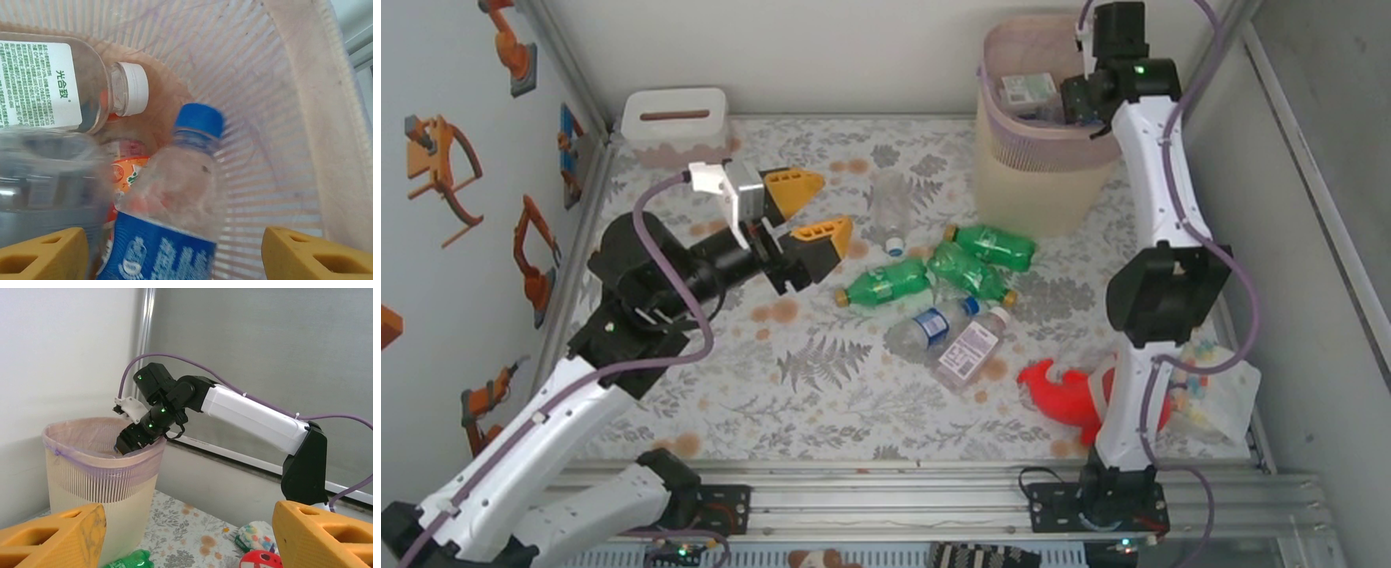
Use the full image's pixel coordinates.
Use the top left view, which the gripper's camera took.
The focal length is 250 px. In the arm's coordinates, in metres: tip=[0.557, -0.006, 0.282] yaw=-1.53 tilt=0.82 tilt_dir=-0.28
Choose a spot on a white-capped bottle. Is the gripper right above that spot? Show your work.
White-capped bottle: pixel (41, 81)
Spot straight below the gripper: (158, 237)
Gap right in the image ≈ -0.066 m
Gap up in the image ≈ 0.089 m
Image right, in the arm's axes = (cos(yaw), sin(yaw)) = (cos(-1.53), sin(-1.53)) = (0.041, -0.999)
Image up, in the arm's axes = (-sin(yaw), cos(yaw)) = (0.999, 0.041)
Move = gap right × image right + gap up × image up = -0.066 × (0.041, -0.999) + 0.089 × (0.999, 0.041) = (0.086, 0.070) m
Target = tip + move = (0.557, -0.006) + (0.086, 0.070) = (0.643, 0.064) m
Distance to move = √(0.086² + 0.070²) = 0.111 m
Lined up (within 0.02 m)? 0.111 ≥ 0.02, so no
